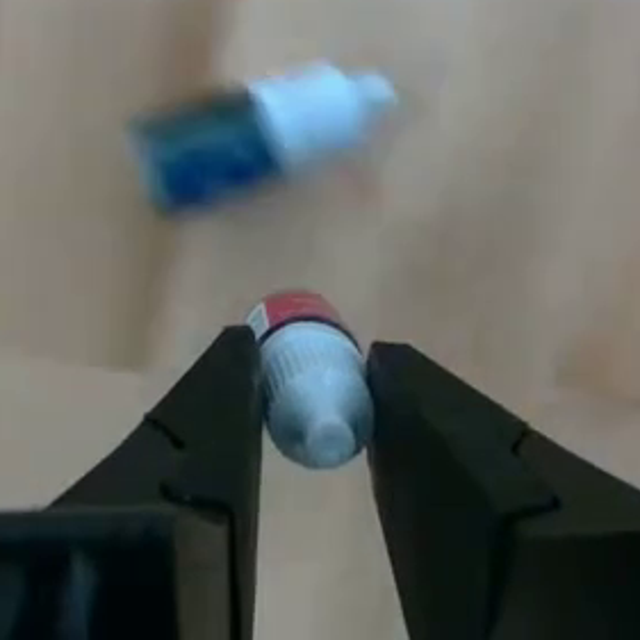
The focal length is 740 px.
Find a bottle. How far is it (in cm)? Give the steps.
Pixel: (235, 140)
Edges: (143, 172), (390, 85)
Apparent span = √((390 − 143)² + (172 − 85)²) = 262 px
Physical span ≈ 4.8 cm
Distance from the camera = focal length × physical span ÷ apparent span = 740 × 4.8 ÷ 262 = 13.6 cm
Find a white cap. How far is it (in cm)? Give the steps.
Pixel: (322, 103)
Edges: (312, 67), (345, 150)
Apparent span = √((345 − 312)² + (150 − 67)²) = 89 px
Physical span ≈ 1.6 cm
Distance from the camera = focal length × physical span ÷ apparent span = 740 × 1.6 ÷ 89 = 13.3 cm
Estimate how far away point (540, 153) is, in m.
0.15
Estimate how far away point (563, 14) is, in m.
0.15
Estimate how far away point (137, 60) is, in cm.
13.9
